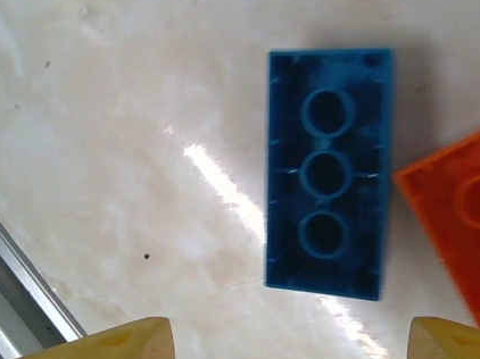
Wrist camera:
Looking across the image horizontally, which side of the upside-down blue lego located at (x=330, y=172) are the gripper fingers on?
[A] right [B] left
B
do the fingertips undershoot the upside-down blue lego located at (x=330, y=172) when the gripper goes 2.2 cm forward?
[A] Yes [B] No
A
